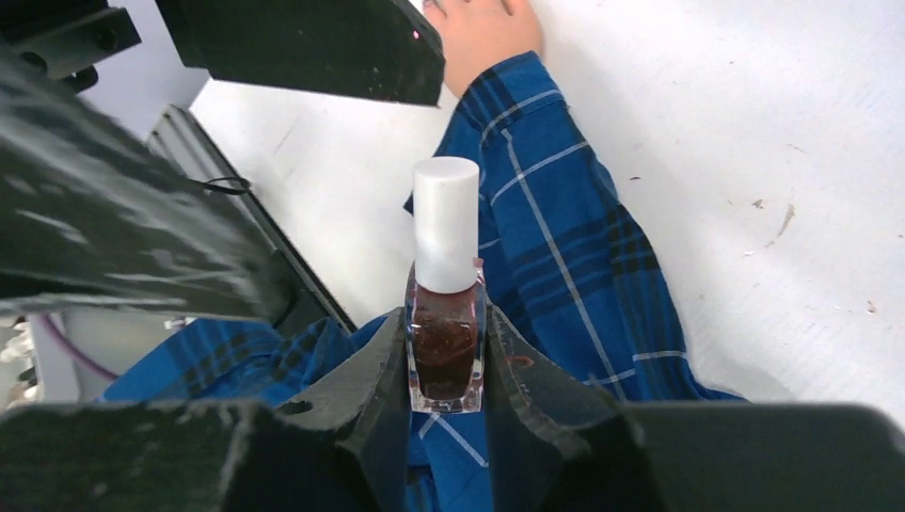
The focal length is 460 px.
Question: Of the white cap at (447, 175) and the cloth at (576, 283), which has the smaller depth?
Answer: white cap

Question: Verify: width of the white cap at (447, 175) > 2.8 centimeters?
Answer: No.

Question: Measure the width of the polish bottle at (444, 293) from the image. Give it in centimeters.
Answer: 1.9

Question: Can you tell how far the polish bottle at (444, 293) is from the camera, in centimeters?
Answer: 11.4

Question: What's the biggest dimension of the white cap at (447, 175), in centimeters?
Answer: 3.2

